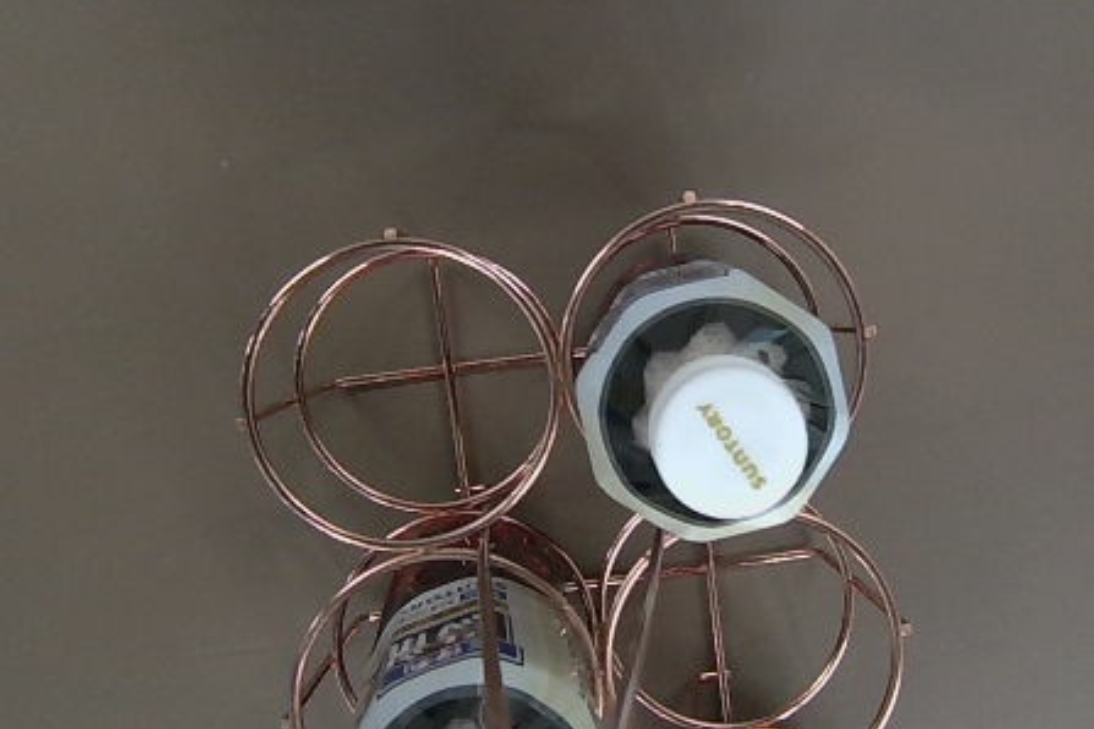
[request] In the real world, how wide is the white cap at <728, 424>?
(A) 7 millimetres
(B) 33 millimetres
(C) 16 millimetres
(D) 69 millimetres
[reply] B
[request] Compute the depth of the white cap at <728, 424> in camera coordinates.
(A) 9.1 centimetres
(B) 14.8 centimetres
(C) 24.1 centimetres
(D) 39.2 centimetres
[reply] C
